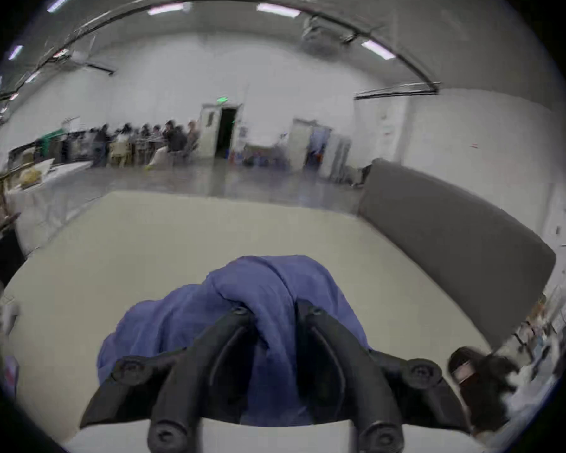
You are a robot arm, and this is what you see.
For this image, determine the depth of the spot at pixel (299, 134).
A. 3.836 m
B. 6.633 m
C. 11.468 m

B. 6.633 m

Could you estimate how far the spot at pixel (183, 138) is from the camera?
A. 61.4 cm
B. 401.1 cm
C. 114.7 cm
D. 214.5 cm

B. 401.1 cm

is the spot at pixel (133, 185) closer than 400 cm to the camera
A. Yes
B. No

A. Yes

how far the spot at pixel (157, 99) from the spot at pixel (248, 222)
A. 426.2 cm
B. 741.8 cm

B. 741.8 cm

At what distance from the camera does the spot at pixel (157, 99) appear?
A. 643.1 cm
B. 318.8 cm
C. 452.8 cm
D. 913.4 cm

C. 452.8 cm

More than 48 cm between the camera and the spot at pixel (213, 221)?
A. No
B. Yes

B. Yes

